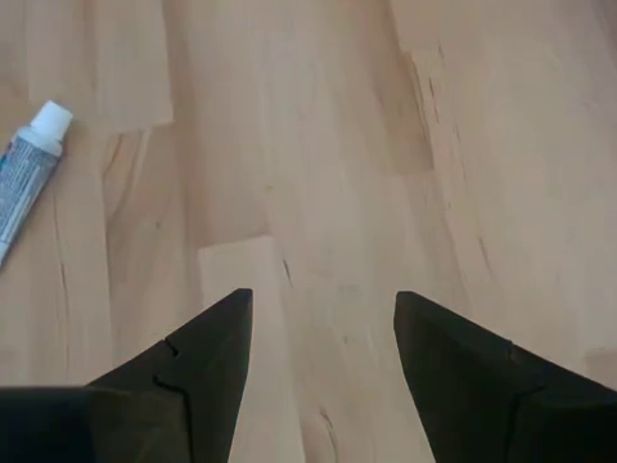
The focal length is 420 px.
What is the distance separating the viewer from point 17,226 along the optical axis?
9.04 inches

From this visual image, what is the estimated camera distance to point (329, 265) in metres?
0.22

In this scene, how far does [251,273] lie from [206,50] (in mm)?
141

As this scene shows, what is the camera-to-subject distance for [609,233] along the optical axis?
0.698 ft

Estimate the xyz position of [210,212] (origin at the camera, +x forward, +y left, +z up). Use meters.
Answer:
(0.228, 0.054, 0.010)

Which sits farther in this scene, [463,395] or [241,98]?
[241,98]

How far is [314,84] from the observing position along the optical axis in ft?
0.80

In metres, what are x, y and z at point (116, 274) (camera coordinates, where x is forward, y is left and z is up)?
(0.224, 0.105, -0.024)

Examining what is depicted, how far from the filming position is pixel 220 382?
0.07m

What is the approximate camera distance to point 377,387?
0.663 ft

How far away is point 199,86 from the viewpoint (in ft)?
0.81

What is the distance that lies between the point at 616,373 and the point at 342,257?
0.14 meters

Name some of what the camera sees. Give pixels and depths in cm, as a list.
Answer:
- tube [8, 187]: 22.4 cm

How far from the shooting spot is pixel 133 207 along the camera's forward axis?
232 millimetres

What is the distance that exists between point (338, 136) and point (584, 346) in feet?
0.53

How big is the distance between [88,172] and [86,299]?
74mm

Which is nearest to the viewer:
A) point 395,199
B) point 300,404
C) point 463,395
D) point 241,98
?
point 463,395

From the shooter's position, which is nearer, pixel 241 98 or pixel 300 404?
pixel 300 404
